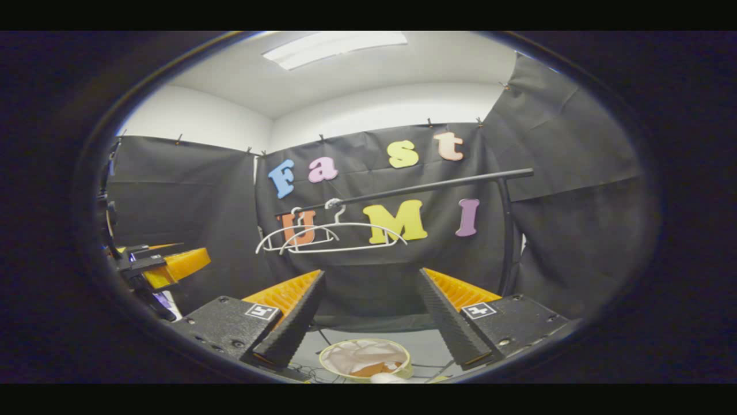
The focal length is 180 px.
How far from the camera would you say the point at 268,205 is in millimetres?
1195

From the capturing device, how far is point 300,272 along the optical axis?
3.714 ft

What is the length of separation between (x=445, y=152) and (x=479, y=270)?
0.893 meters

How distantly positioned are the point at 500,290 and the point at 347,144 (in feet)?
5.308

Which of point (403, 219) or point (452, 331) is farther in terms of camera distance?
point (403, 219)

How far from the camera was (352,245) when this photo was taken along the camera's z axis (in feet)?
3.718

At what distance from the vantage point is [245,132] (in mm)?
1103

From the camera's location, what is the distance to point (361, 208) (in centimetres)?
108.0

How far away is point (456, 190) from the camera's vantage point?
93.0cm

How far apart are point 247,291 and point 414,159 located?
1550mm

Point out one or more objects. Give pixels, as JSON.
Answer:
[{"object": "brown garment", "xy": [374, 369]}, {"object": "black rail", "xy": [414, 187]}, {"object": "round laundry hamper", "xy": [331, 353]}]

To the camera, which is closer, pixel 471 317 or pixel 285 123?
pixel 471 317

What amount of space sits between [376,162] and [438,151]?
40.1 centimetres

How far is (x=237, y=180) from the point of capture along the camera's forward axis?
0.919 meters

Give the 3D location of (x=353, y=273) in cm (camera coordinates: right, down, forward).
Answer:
(-10.8, 40.8, 115.8)

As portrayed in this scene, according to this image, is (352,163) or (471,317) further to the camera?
(352,163)

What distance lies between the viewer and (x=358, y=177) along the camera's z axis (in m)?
1.055

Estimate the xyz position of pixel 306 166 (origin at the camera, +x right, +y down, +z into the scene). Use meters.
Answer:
(-0.441, -0.437, 1.123)
